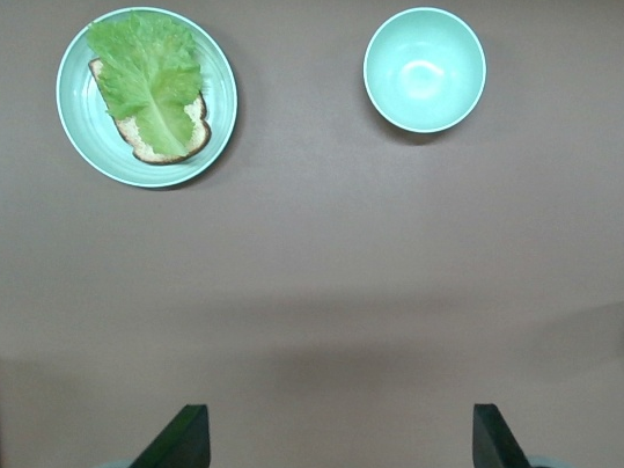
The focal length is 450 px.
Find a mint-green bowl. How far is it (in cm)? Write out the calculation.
Location: (425, 59)
Endpoints: (424, 7), (424, 132)
Span in pixels = 132 - 7 = 125 px
True span ≈ 13.3 cm
Distance = focal length · true span / span in pixels = 450 · 13.3 / 125 = 47.9 cm
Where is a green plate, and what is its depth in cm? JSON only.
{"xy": [90, 129], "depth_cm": 51.0}
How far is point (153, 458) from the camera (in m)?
0.117
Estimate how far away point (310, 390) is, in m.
0.567
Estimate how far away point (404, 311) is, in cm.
56.4
